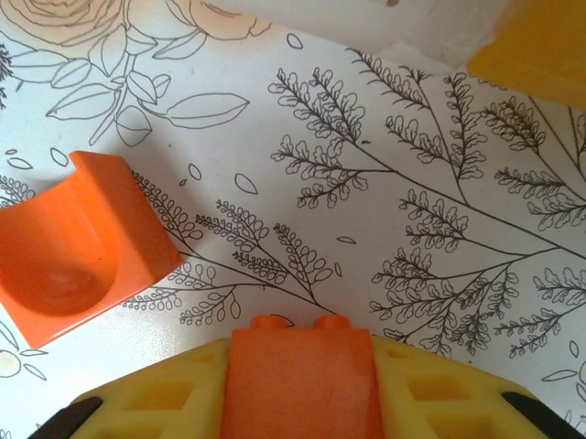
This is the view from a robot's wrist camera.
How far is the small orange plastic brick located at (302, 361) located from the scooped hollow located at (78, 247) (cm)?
Measured point to point, the small orange plastic brick located at (302, 361) and the scooped hollow located at (78, 247) are 5.9 cm apart.
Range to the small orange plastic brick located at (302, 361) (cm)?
The distance between the lens and the small orange plastic brick located at (302, 361) is 7.8 cm.
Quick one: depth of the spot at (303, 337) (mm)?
In this image, the depth of the spot at (303, 337) is roughly 81 mm.
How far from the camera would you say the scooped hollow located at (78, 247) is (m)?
In camera coordinates, the scooped hollow located at (78, 247) has a depth of 0.085 m.
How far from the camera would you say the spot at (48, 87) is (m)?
Relative to the camera, the spot at (48, 87) sits at a depth of 0.088 m.
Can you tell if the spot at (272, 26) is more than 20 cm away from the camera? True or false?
false
